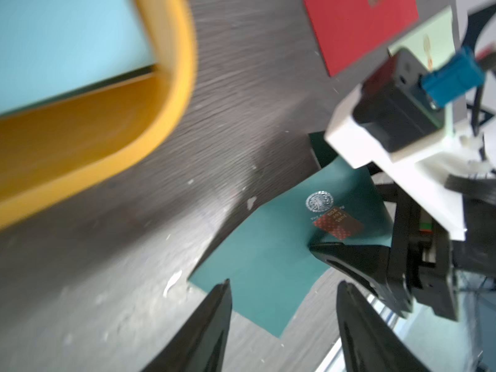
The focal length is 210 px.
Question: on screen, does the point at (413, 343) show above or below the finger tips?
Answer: Below

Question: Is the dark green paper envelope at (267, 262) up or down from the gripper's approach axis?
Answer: Down

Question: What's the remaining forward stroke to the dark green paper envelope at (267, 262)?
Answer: About 6.9 cm

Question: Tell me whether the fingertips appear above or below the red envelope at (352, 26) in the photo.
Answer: Below

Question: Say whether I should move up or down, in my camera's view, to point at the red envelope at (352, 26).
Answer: Up

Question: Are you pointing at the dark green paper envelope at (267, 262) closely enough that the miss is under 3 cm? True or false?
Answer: False

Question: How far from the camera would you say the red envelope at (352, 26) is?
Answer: About 22.9 cm

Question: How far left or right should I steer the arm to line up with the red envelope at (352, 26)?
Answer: Right: 8.1 cm

